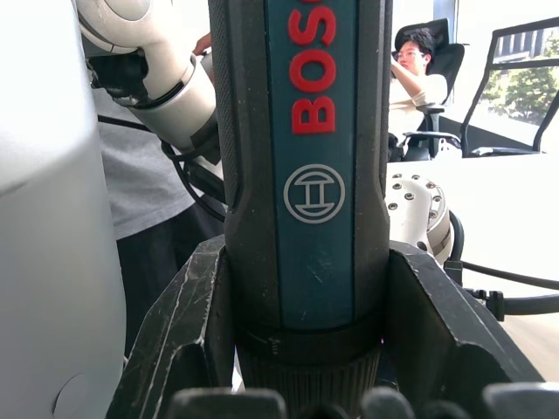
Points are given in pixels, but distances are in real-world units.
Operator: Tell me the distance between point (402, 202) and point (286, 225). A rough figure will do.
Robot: approx 141mm
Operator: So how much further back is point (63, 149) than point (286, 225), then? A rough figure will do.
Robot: Roughly 83mm farther from the camera.
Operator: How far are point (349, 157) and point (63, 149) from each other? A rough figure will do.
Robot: 140mm
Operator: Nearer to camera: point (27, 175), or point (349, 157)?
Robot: point (349, 157)
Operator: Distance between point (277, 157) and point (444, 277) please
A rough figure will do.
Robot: About 40mm, straight-line.
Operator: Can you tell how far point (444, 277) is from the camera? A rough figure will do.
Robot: It's about 67mm away.
